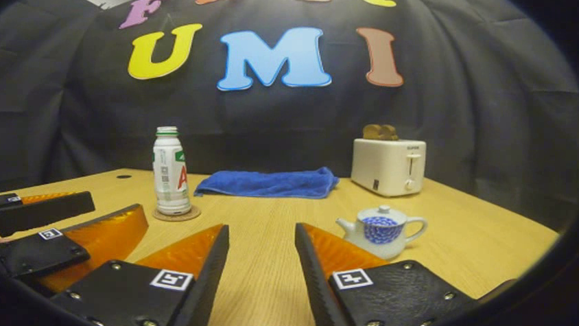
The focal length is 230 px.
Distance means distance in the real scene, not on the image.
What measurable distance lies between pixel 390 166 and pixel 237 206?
360 millimetres

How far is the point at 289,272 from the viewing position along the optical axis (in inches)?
8.68

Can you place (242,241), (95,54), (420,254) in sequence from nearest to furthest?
(420,254) < (242,241) < (95,54)

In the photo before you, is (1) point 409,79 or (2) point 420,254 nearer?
(2) point 420,254

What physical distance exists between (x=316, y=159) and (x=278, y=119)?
19.0 cm

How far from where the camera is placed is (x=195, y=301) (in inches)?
2.40

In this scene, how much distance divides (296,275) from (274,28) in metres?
0.817

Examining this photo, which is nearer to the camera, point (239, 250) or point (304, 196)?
point (239, 250)

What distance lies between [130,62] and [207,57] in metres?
0.351

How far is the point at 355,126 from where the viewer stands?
0.684 metres

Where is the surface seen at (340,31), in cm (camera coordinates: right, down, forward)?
(21.1, -52.4, 64.9)

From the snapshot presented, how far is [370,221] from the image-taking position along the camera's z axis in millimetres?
230

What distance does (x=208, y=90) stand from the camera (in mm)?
665

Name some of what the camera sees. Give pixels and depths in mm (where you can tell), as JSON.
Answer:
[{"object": "white uncapped water bottle", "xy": [171, 170]}, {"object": "blue towel", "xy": [267, 182], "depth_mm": 568}, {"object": "white toaster", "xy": [388, 166], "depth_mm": 481}, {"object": "white teapot", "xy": [382, 231], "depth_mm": 216}, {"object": "round coaster", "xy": [176, 214], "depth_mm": 350}]

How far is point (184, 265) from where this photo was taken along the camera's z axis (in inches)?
3.42

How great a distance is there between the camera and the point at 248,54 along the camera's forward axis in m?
0.648

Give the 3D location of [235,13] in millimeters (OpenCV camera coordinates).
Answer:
(-185, -683, 672)

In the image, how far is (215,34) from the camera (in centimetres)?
66.0
